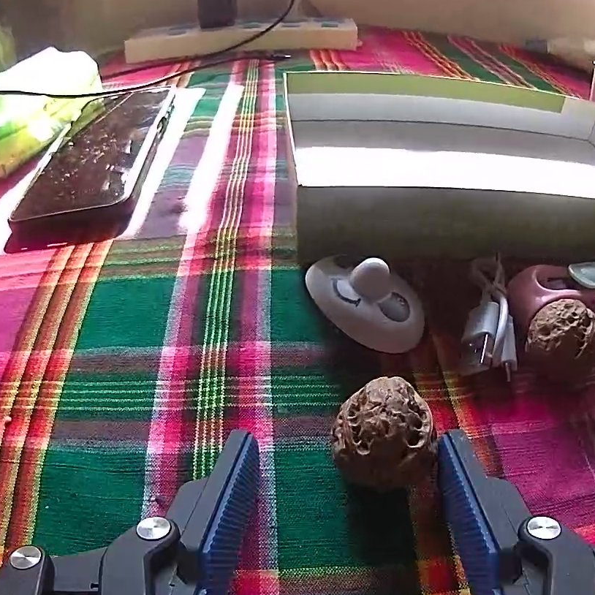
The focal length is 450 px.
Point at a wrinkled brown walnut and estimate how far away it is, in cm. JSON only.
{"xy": [381, 432], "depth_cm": 11.0}
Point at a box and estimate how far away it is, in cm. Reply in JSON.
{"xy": [402, 165], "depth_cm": 23.7}
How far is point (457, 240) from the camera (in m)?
0.18
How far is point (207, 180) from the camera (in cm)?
22.2
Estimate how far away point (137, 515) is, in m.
0.11
